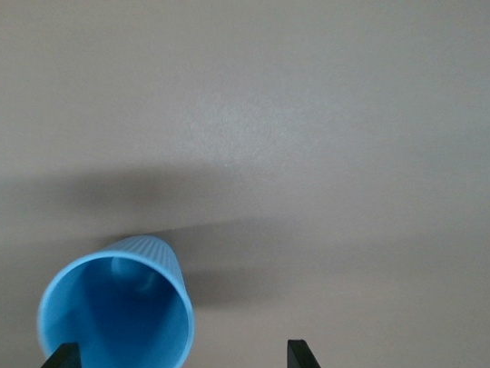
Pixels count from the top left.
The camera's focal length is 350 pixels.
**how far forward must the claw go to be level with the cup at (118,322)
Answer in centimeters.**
About 8.9 cm

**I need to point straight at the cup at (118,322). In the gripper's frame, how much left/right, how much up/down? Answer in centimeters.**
Left: 5.3 cm; down: 2.5 cm

